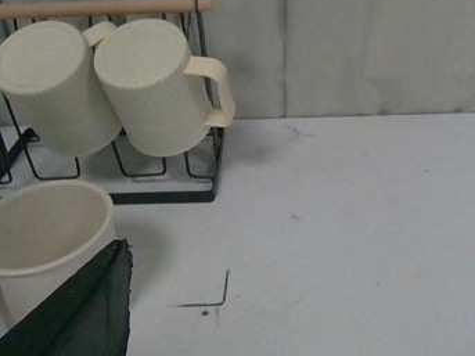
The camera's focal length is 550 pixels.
Operator: Would you say the cup near (x=147, y=71) is left or right of the gripper? Tell me briefly.
Robot: Left, I think.
Operator: How far should the end effector advance along its axis to be level with the cup near (x=147, y=71)? Tell me briefly.
Robot: The cup near (x=147, y=71): 0.305 m.
